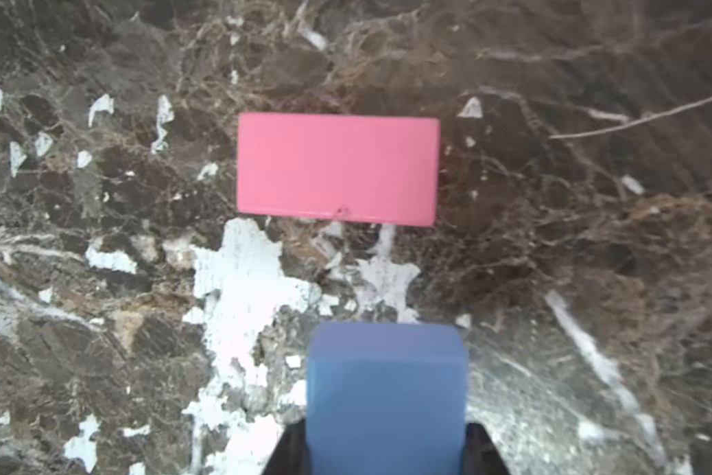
Query: How long is the lone pink block at pixel 339,170 at its longest point, in mm? Tell me briefly.
Result: It's about 60 mm long.
Query: What is the distance between the camera and the light blue block at pixel 383,374, in mm? Tell me briefly.
Result: 80 mm or so.
Query: How far off is the lone pink block at pixel 339,170 from whoever took this picture, in mm? Tell me briefly.
Result: Roughly 134 mm.
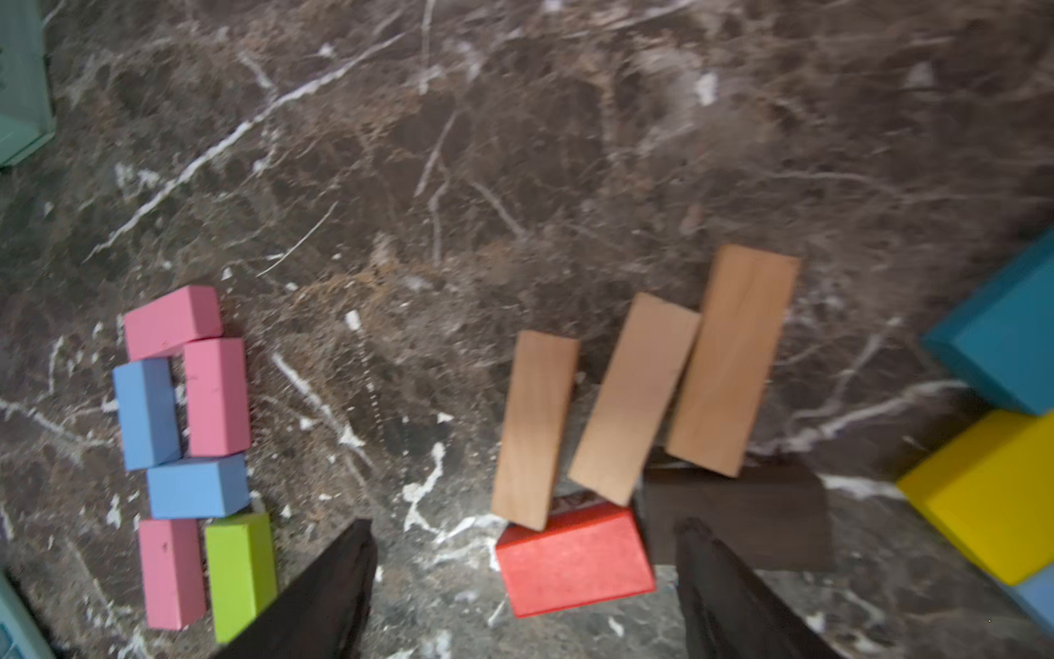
Query: How long is the red block at pixel 572,564 at its longest point, in mm? Tell me briefly.
Result: It's about 60 mm long.
Query: What is the distance between the camera and the wooden block at pixel 535,427, in mm? Tell me briefly.
Result: 153 mm or so.
Query: How far off is the dark brown block at pixel 758,520 from whoever took this picture, in mm? Tell me briefly.
Result: Roughly 129 mm.
